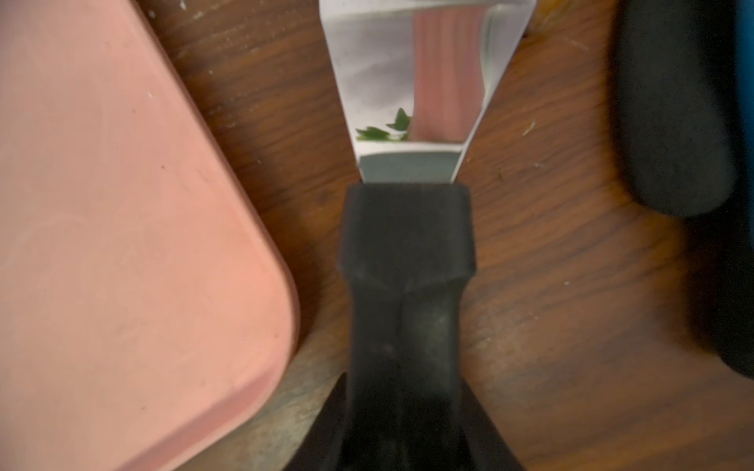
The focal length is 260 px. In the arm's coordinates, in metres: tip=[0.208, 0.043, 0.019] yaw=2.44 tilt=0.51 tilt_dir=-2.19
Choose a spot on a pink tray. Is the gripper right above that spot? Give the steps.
Pink tray: pixel (150, 311)
Where the gripper would land: (390, 384)
Gap right in the image ≈ -0.092 m
Gap up in the image ≈ 0.024 m
Image right, in the arm's axes = (cos(yaw), sin(yaw)) = (cos(2.44), sin(2.44)) = (-0.764, 0.645)
Image up, in the arm's axes = (-sin(yaw), cos(yaw)) = (-0.645, -0.764)
Move = gap right · image right + gap up · image up = -0.092 · (-0.764, 0.645) + 0.024 · (-0.645, -0.764) = (0.055, -0.078) m
Goal = tip + move = (0.208, 0.043) + (0.055, -0.078) = (0.263, -0.035) m
Distance to move = √(0.055² + (-0.078)²) = 0.095 m
Lined up (within 0.02 m)? 0.095 ≥ 0.02, so no
